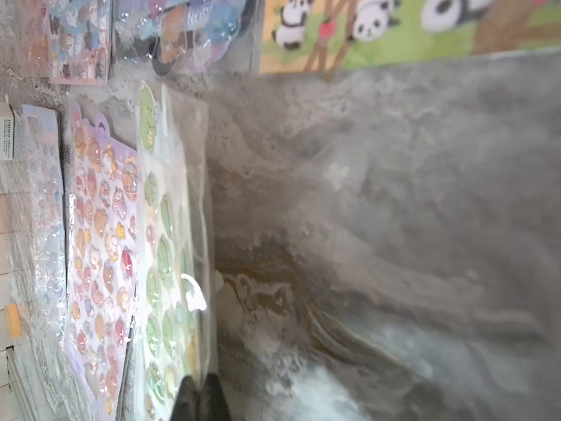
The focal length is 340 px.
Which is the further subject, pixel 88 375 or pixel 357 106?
pixel 88 375

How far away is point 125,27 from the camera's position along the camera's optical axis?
14.5 centimetres

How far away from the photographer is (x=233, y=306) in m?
0.121

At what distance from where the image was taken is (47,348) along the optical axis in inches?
12.43

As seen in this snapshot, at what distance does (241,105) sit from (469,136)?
6.1cm

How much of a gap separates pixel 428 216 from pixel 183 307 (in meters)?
0.080

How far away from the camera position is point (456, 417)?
8.2 cm

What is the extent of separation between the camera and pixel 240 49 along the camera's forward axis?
0.341ft

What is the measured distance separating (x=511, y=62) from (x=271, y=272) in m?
0.072

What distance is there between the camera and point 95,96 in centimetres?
17.4

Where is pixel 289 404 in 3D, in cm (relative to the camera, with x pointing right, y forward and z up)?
(0.1, 11.0, -5.7)

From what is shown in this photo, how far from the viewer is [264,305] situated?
0.366 feet

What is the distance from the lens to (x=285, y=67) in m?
0.095

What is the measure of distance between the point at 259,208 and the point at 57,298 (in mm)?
255

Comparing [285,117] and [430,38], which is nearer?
[430,38]

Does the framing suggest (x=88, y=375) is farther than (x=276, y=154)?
Yes

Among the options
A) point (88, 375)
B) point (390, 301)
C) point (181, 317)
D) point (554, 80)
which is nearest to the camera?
point (554, 80)

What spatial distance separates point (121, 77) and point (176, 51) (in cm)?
5.0

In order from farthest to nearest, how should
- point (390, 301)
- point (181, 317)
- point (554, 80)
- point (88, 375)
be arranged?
point (88, 375) > point (181, 317) > point (390, 301) > point (554, 80)

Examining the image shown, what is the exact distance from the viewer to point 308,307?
0.332ft

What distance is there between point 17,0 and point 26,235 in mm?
228

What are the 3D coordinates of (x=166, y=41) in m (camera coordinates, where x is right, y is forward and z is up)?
(-0.046, 0.126, 0.063)

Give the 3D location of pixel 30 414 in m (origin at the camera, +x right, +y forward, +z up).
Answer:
(-0.362, 0.422, -0.279)
